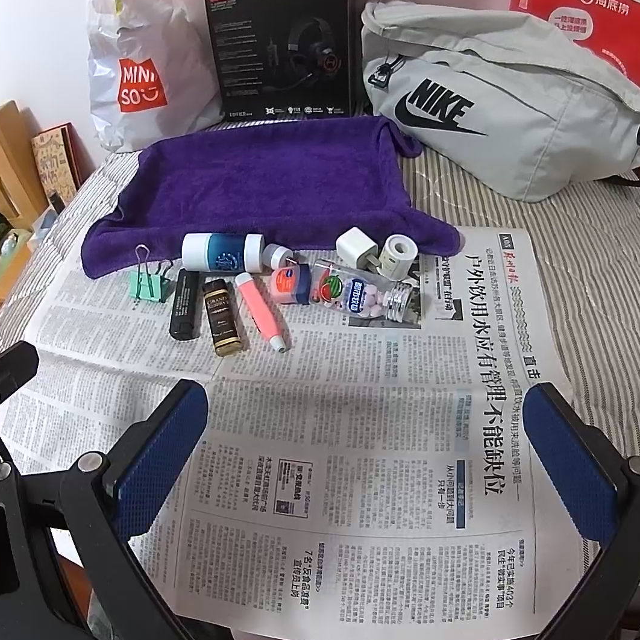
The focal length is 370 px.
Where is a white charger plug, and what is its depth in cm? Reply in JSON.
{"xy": [358, 247], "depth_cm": 32.5}
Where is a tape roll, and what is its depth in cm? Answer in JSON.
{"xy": [398, 256], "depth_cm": 30.9}
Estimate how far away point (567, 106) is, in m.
0.303
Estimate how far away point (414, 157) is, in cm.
46.7
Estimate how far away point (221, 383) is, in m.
0.260
